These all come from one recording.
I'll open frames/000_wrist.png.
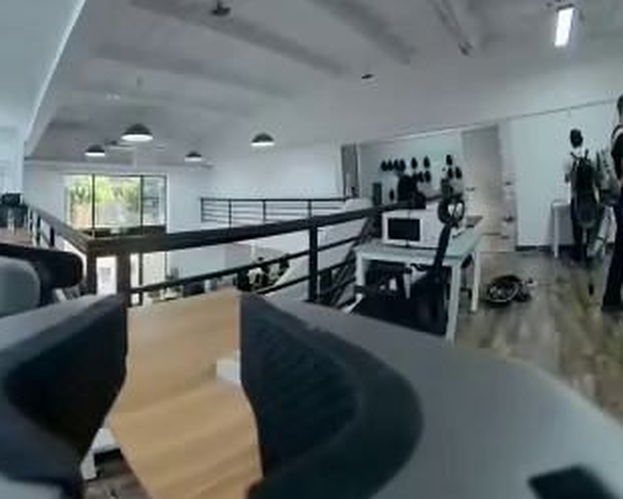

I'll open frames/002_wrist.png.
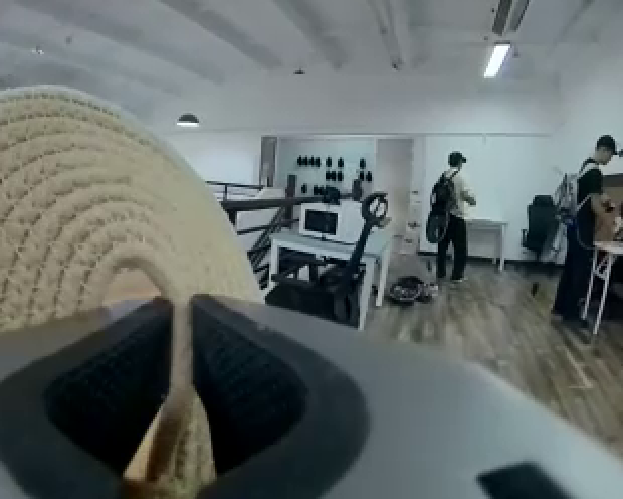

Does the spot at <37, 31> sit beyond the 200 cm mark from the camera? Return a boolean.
true
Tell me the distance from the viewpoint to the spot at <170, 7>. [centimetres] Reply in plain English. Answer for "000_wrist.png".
I'd estimate 263 cm.
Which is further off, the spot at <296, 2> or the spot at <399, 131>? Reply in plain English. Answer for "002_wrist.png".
The spot at <399, 131> is the more distant one.
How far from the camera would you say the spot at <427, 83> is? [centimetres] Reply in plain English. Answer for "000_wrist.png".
Approximately 552 cm.
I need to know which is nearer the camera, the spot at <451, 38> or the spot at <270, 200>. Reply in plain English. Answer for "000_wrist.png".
That's the spot at <451, 38>.
